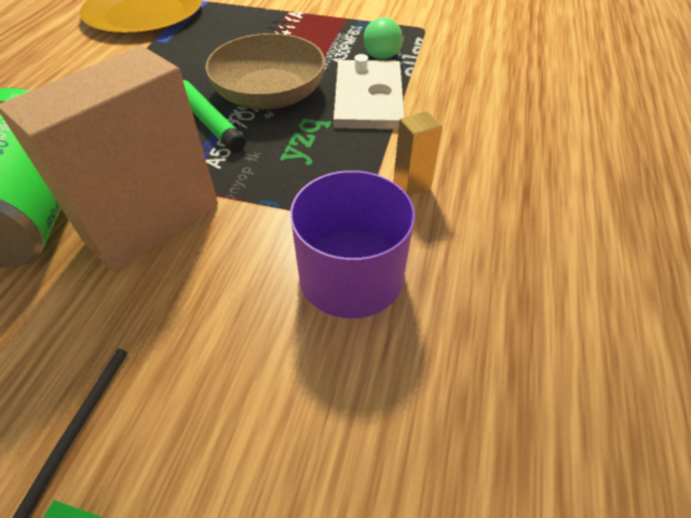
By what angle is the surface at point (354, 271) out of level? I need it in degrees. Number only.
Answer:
90
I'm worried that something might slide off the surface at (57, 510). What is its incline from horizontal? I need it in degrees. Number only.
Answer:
0
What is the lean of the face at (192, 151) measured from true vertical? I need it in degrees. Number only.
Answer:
0
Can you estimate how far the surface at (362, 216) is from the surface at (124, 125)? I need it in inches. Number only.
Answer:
6
